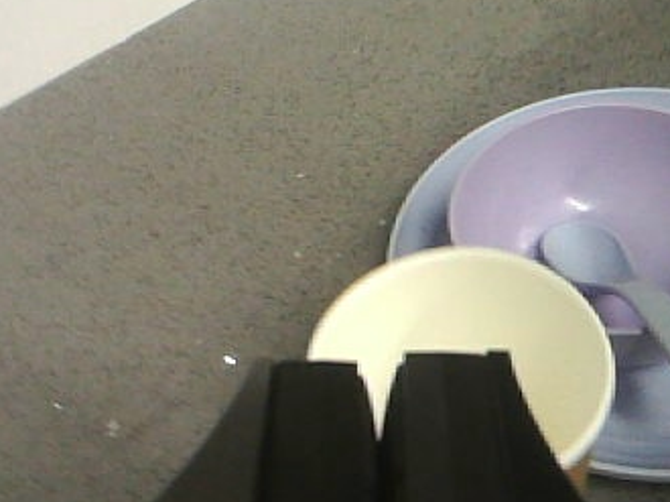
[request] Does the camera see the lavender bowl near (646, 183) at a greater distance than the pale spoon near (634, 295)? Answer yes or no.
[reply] Yes
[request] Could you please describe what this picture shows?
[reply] A black gripper is positioned at a cream-coloured cup, beside a bluish plate holding a purple bowl and a pale spoon, on a speckled grey-brown surface.
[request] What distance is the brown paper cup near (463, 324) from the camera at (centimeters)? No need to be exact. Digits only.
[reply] 35
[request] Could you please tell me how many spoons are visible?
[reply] There is one spoon visible.
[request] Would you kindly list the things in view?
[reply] A cup, a bowl, a spoon, a plate, a speckled surface and a black gripper are in view.
